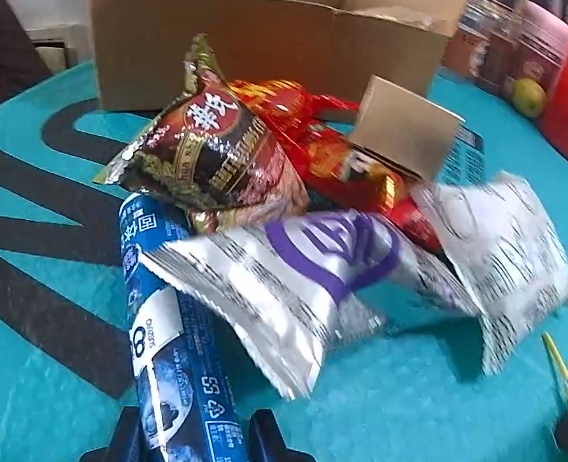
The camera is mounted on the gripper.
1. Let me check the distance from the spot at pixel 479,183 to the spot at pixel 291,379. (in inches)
9.6 in
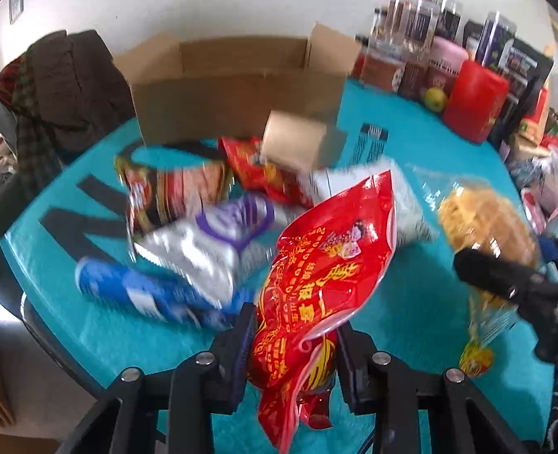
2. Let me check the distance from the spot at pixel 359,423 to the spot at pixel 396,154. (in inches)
11.5 in
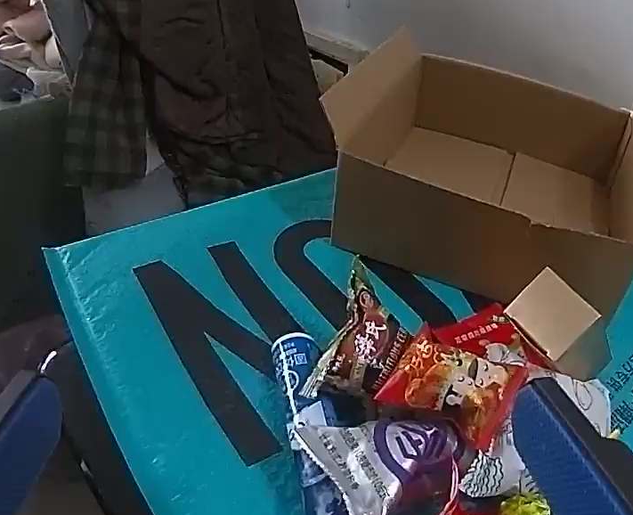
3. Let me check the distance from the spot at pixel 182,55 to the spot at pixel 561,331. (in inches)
29.0 in
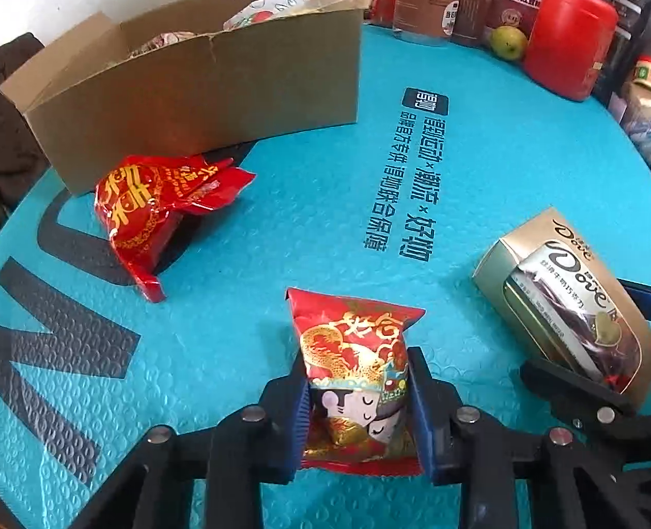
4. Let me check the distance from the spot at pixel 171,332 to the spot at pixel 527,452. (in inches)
5.7 in
